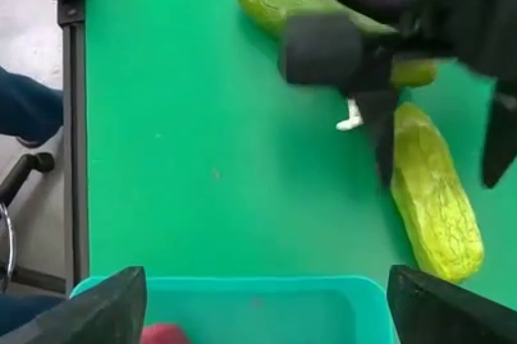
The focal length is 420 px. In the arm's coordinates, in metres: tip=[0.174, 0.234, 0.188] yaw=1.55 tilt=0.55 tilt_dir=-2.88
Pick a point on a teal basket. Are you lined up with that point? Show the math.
Teal basket: pixel (251, 320)
Where the gripper would land: (294, 281)
Gap right in the picture ~ -0.030 m
Gap up in the picture ~ -0.027 m
Picture right, in the arm's axes = (cos(yaw), sin(yaw)) = (cos(1.55), sin(1.55)) = (0.021, 1.000)
Picture up, in the arm's axes = (-sin(yaw), cos(yaw)) = (-1.000, 0.021)
Move = gap right * picture right + gap up * picture up = -0.030 * (0.021, 1.000) + (-0.027) * (-1.000, 0.021) = (0.026, -0.031) m
Target = tip + move = (0.174, 0.234) + (0.026, -0.031) = (0.200, 0.203) m
Distance to move = sqrt(0.026**2 + (-0.031)**2) = 0.040 m
Lined up (within 0.02 m)? 0.040 >= 0.02, so no
